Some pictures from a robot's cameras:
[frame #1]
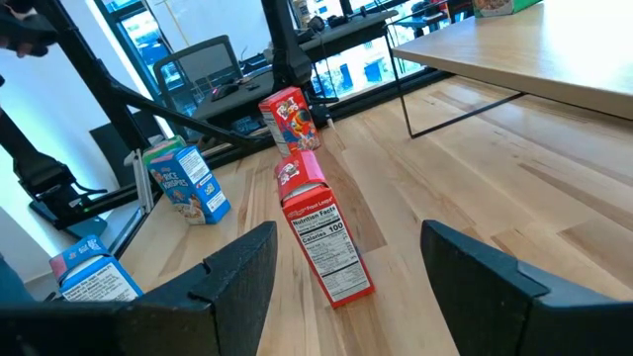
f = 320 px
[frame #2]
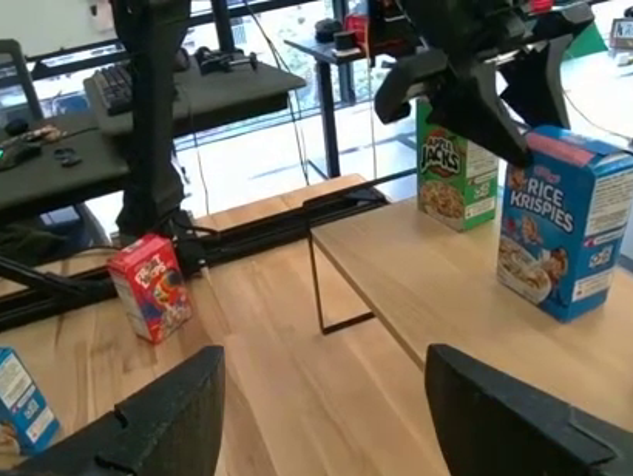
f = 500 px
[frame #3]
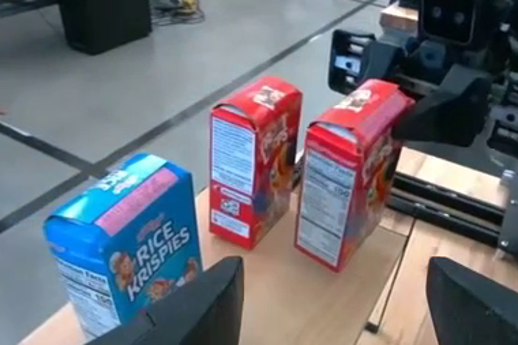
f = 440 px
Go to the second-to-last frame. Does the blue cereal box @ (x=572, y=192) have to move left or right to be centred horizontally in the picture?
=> left
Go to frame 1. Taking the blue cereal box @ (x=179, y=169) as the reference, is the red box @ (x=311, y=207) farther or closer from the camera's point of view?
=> closer
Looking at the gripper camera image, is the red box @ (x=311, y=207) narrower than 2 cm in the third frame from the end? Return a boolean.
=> false
